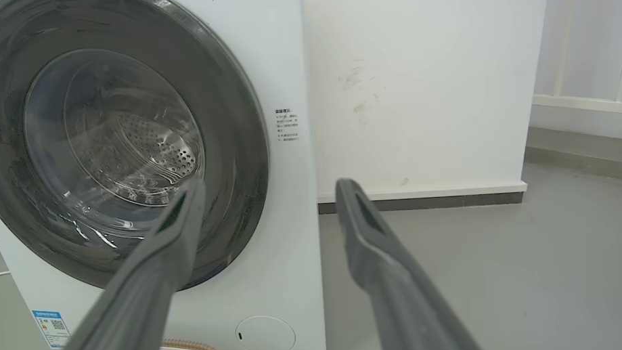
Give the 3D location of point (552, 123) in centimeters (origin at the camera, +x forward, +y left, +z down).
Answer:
(156.7, -103.5, -22.4)

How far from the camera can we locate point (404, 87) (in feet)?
3.386

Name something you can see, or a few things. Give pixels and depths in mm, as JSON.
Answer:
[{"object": "washing machine door", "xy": [111, 126], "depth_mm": 501}]

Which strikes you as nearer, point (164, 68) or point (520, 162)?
point (164, 68)

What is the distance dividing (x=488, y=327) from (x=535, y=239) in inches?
15.21

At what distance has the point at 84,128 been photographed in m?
0.500

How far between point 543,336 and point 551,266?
246mm

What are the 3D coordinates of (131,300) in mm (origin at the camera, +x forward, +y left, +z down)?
(64, 37, 26)

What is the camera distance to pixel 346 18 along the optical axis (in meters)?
0.951

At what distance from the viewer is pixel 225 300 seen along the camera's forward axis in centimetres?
59.2

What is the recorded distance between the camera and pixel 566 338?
0.714 meters

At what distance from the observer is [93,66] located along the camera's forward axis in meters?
0.432

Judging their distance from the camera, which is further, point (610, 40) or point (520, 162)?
point (610, 40)

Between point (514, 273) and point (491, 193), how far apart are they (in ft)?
1.118

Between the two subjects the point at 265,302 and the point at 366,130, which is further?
the point at 366,130

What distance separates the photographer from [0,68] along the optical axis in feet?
1.313

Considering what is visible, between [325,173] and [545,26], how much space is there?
1.078 metres

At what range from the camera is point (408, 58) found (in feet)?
3.280
